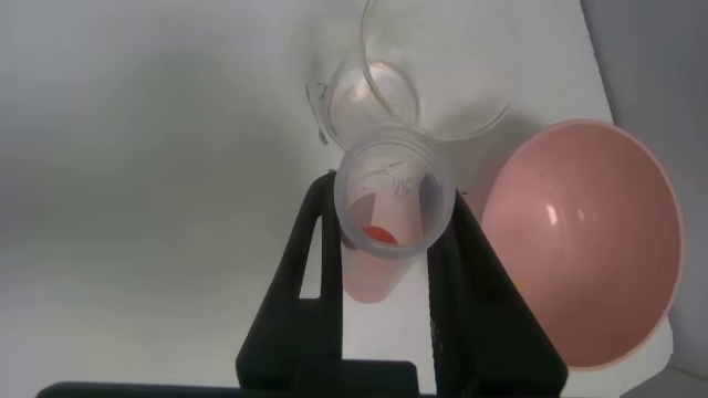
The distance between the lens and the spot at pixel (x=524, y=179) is 26.9 cm.
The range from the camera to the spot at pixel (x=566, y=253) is 27.7 cm.
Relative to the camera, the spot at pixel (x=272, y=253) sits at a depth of 23.9 cm.
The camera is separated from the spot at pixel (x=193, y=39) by 22.7 cm.
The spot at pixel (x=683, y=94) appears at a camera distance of 25.9 cm.
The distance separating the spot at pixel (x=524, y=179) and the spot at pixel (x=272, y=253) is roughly 19.2 cm.
